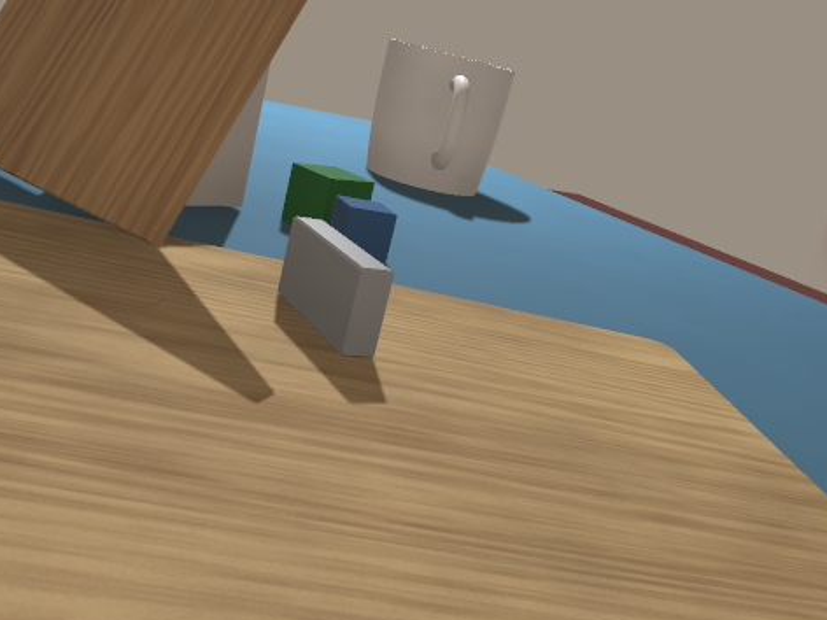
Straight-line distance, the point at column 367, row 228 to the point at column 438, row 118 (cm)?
around 24.5 centimetres
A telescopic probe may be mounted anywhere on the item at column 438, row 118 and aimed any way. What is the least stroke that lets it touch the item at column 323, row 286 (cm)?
around 29.5 centimetres
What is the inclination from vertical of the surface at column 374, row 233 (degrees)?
around 0 deg
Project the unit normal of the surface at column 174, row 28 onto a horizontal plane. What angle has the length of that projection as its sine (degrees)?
around 63 deg
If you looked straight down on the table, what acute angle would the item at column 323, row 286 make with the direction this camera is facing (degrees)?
around 32 deg
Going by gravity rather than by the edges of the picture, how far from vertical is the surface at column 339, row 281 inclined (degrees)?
around 0 deg
